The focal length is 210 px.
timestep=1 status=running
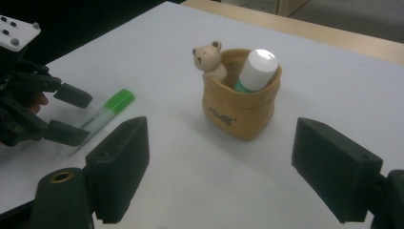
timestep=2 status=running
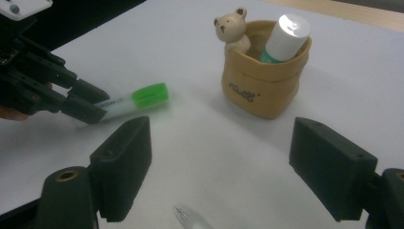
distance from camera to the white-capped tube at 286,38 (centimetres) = 15.3
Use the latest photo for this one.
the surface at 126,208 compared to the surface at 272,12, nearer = surface at 126,208
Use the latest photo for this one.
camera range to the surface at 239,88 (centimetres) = 21.4
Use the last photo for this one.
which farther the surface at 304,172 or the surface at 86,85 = surface at 86,85
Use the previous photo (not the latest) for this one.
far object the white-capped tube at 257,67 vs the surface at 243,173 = surface at 243,173
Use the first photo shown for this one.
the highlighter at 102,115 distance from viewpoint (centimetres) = 28.3
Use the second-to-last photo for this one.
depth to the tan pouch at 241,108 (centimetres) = 20.2
